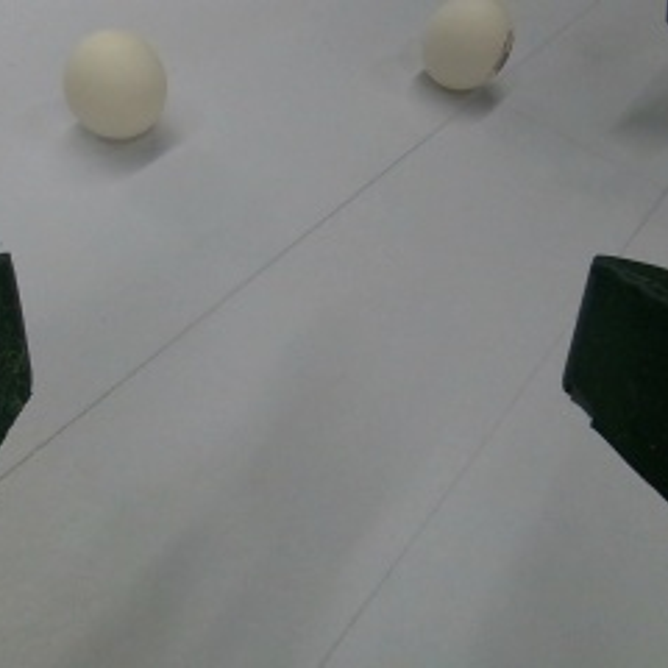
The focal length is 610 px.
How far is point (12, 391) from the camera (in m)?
0.090
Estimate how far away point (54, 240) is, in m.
0.213
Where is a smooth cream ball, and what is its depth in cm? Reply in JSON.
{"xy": [112, 76], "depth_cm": 22.0}
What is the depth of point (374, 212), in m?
0.236
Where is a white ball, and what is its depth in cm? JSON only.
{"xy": [452, 34], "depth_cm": 26.3}
